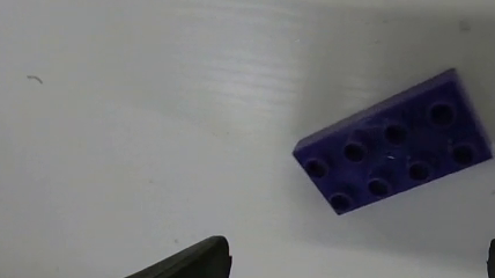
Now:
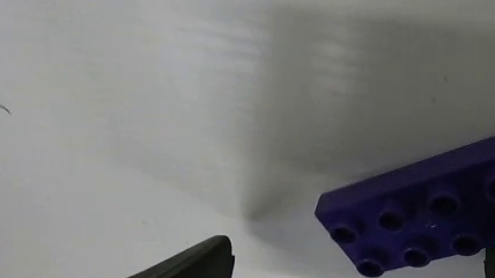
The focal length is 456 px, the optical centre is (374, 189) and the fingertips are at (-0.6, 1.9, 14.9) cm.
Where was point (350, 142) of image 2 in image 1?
[319, 84]
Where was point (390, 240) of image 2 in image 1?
[356, 172]
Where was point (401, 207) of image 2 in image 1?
[363, 140]
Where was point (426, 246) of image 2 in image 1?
[386, 176]
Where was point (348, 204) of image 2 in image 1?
[318, 138]
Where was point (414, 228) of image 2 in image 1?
[375, 160]
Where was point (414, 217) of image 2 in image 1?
[374, 148]
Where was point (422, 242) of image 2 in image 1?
[383, 173]
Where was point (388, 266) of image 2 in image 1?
[357, 200]
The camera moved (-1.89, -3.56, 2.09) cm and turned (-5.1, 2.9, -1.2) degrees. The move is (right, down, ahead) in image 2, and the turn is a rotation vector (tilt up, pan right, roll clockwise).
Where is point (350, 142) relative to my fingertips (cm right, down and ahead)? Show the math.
In image 1: (319, 84)
Lens distortion: small
With the camera's turn undone = (319, 84) rotated by (5.1, -2.9, 1.2) degrees = (296, 38)
Disparity in y = 38 − 142 = -104 px
Pixels from centre = 38 − 189 = -151 px
Depth = (focal length × move down − pixels from centre × move ahead) / disparity = (456 × (-3.56) − (-151) × 2.09) / (-104) = (-1623.36 − (-315.59)) / (-104) = -1307.77 / (-104) = 12.6 cm
Right of the camera = (x − centre x) × depth / focal length = (350 − 374) × 12.6 / 456 = -0.7 cm
Down from the camera = (y − centre y) × depth / focal length = (142 − 189) × 12.6 / 456 = -1.3 cm
Offset = (right, down, depth) − fingertips = (-0.7, -1.3, 12.6) − (-0.6, 1.9, 14.9) = (-0.1, -3.2, -2.3) cm
Between the fingers? no
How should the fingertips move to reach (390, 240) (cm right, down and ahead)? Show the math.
In image 1: (356, 172)
Lens distortion: small
With the camera's turn undone = (356, 172) rotated by (5.1, -2.9, 1.2) degrees = (333, 130)
Disparity in y = 130 − 240 = -110 px
Pixels from centre = 130 − 189 = -59 px
Depth = (focal length × move down − pixels from centre × move ahead) / disparity = (456 × (-3.56) − (-59) × 2.09) / (-110) = (-1623.36 − (-123.31)) / (-110) = -1500.05 / (-110) = 13.6 cm
Right of the camera = (x − centre x) × depth / focal length = (390 − 374) × 13.6 / 456 = 0.5 cm
Down from the camera = (y − centre y) × depth / focal length = (240 − 189) × 13.6 / 456 = 1.5 cm
Offset = (right, down, depth) − fingertips = (0.5, 1.5, 13.6) − (-0.6, 1.9, 14.9) = (1.1, -0.4, -1.3) cm
Between the fingers? maybe
